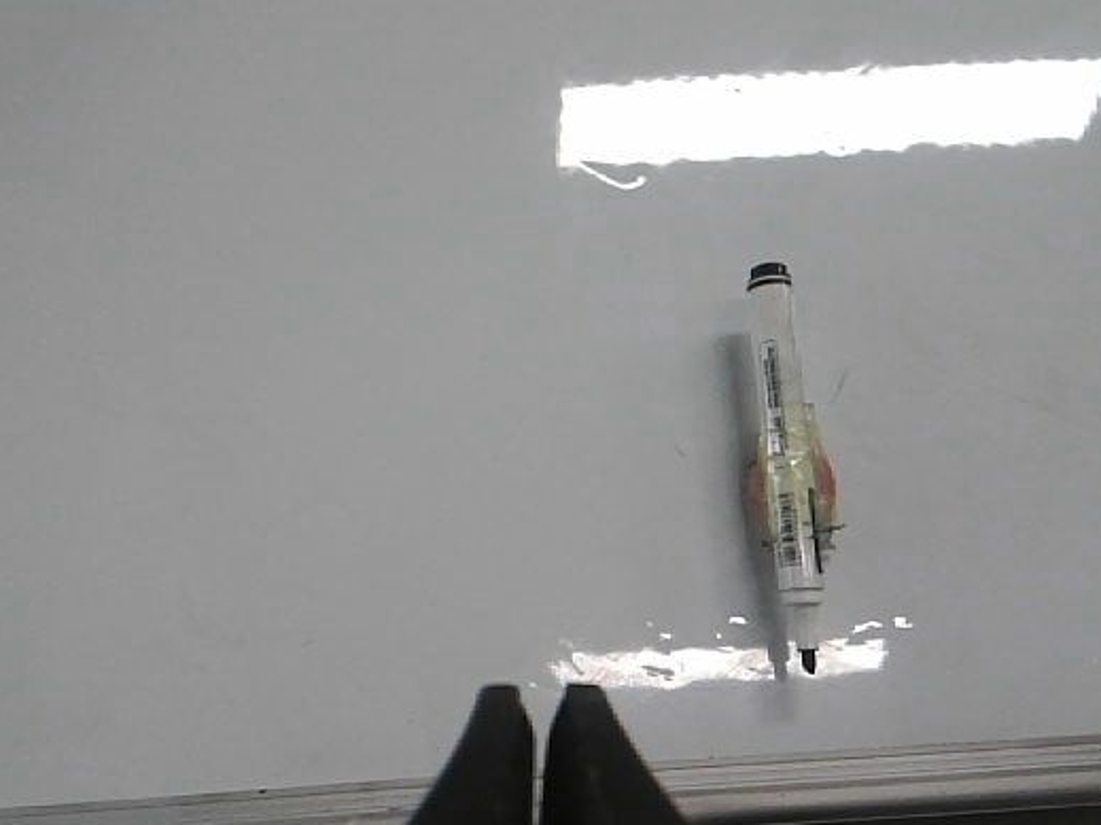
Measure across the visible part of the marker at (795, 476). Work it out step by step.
True size ≈ 13.5 cm
Opposite edges: (777, 264), (813, 670)
Size in the image = √((813 - 777)² + (670 - 264)²) = 408 px
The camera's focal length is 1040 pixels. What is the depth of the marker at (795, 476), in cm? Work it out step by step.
Distance = focal length · true size / size in the image = 1040 · 13.5 / 408 = 34.4 cm
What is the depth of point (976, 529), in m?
0.361
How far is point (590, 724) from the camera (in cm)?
10.4
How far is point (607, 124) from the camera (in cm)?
40.0
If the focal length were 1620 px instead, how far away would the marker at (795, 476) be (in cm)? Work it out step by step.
Distance = focal length · true size / size in the image = 1620 · 13.5 / 408 = 53.6 cm
